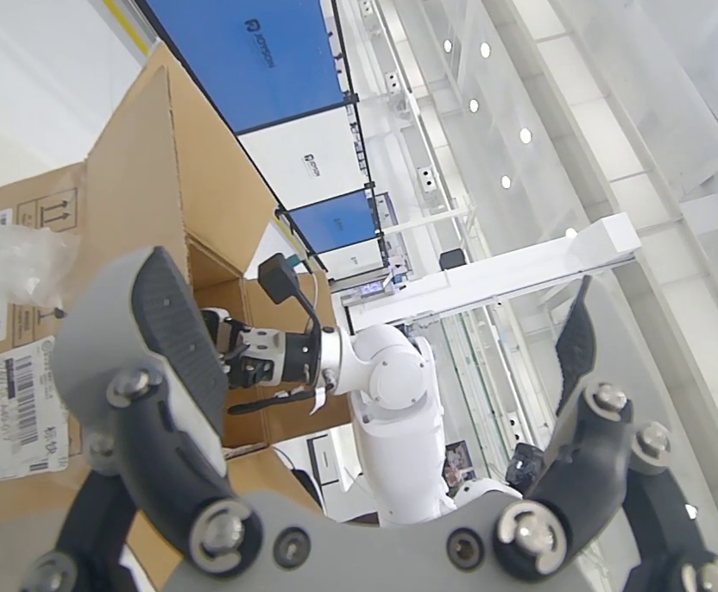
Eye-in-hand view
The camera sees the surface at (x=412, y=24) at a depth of twenty-five feet.
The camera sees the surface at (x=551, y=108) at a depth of eighteen feet.
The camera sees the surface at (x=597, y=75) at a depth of sixteen feet.
